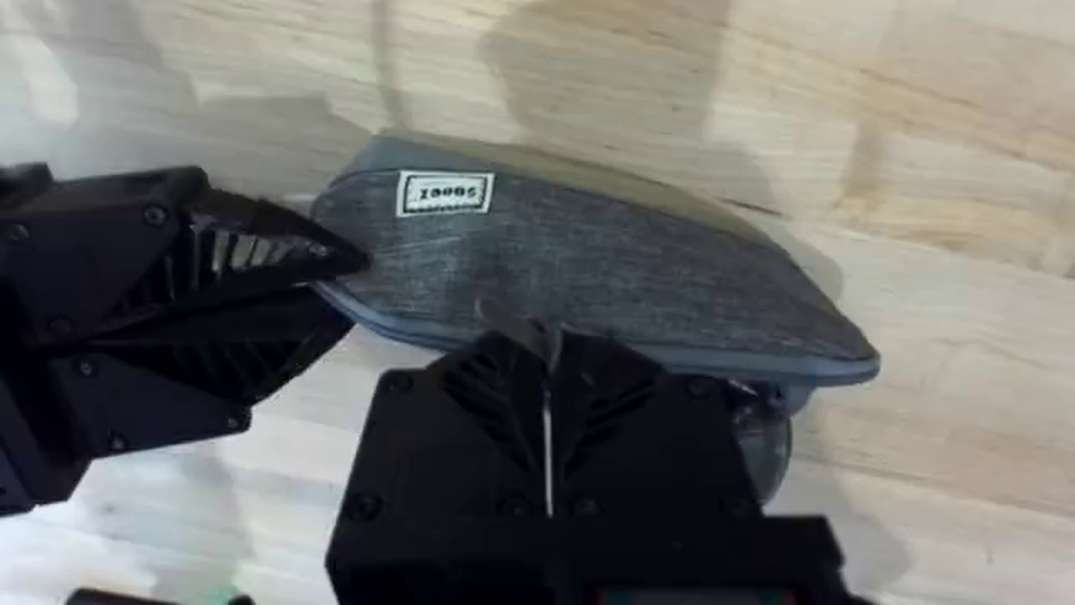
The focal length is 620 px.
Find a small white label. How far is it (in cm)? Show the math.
Pixel: (434, 194)
Edges: (398, 194), (491, 194)
Apparent size = 491 - 398 = 93 px
Physical size: about 3.6 cm
Distance from the camera = focal length * physical size / apparent size = 620 * 3.6 / 93 = 24.0 cm
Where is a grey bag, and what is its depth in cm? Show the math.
Pixel: (476, 232)
Edges: (335, 181), (825, 386)
Apparent size = sqrt((825 - 335)^2 + (386 - 181)^2) = 531 px
Physical size: about 20.5 cm
Distance from the camera = focal length * physical size / apparent size = 620 * 20.5 / 531 = 23.9 cm
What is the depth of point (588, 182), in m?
0.275
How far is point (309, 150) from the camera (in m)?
0.275
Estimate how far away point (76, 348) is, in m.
0.186
